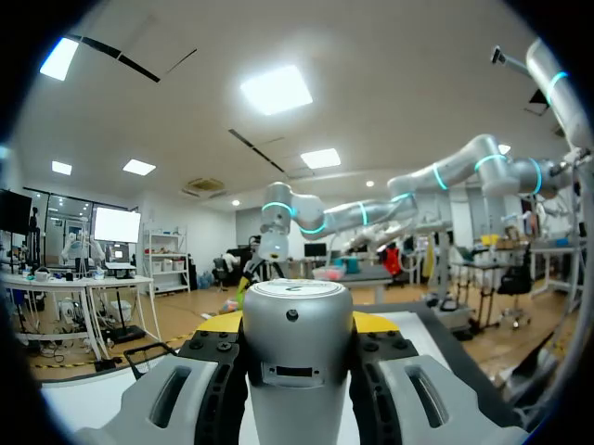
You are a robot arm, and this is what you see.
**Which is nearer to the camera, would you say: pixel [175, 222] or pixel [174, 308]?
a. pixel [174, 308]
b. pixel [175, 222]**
a.

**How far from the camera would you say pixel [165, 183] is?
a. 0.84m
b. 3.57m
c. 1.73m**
b.

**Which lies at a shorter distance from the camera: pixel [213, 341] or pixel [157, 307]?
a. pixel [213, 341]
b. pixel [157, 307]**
a.

